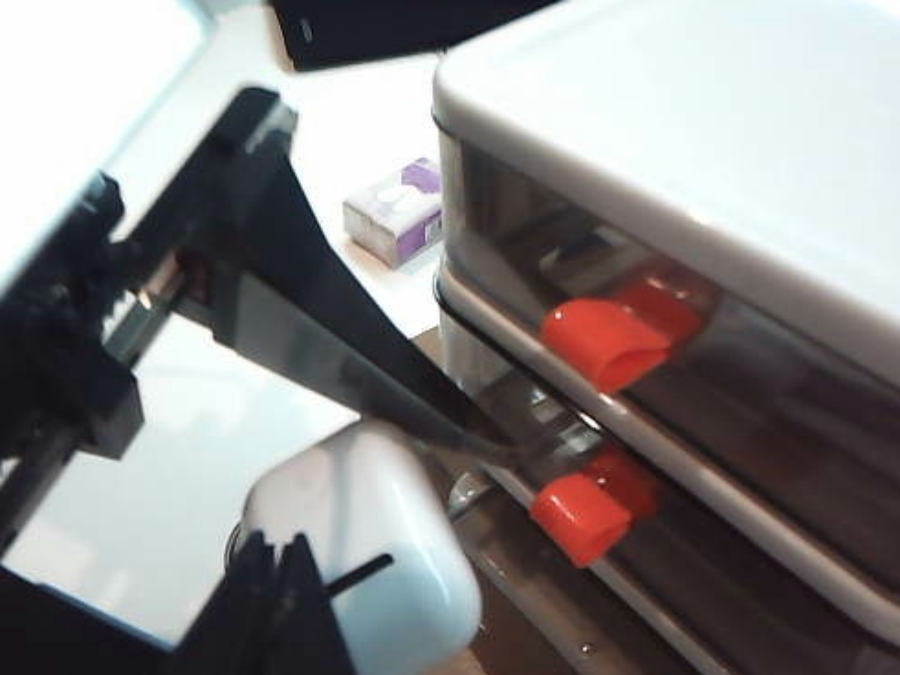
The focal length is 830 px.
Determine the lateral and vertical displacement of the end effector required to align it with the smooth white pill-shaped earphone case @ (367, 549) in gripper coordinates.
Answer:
You'd move 10 millimeters to the right and 49 millimeters down.
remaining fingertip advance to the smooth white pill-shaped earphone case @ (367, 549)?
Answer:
Estimated 41 millimeters.
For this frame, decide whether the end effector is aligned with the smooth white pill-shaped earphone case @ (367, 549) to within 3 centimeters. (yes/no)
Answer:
no
